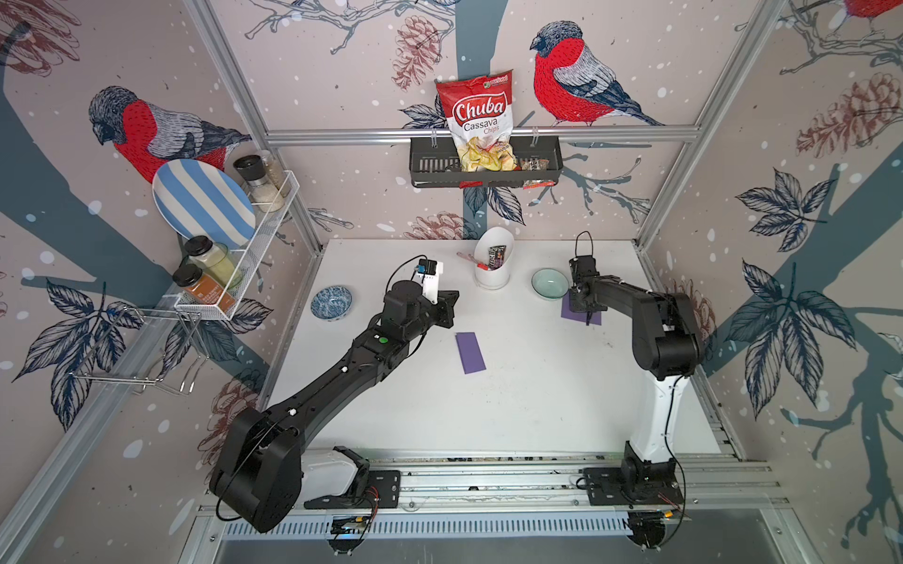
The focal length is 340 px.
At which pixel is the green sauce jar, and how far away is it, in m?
(215, 260), 0.658 m
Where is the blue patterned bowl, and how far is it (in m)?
(332, 303), 1.066 m
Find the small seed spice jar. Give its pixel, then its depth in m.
(273, 168), 0.861 m
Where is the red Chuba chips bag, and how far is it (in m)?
(479, 111), 0.815 m
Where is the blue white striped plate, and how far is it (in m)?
(213, 207), 0.746 m
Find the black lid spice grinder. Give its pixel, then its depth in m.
(250, 168), 0.796 m
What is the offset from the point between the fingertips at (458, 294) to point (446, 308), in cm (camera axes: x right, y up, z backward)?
-2.3, -2.1, 10.7
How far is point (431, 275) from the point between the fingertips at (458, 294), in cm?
12.7
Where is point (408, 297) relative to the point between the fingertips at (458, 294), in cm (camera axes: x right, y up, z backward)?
-8.7, 0.8, 20.1
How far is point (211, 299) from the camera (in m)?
0.637
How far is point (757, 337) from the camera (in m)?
0.800
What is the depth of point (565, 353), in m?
0.990
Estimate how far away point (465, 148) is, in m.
0.889
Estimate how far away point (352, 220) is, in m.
1.222
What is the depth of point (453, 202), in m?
1.169
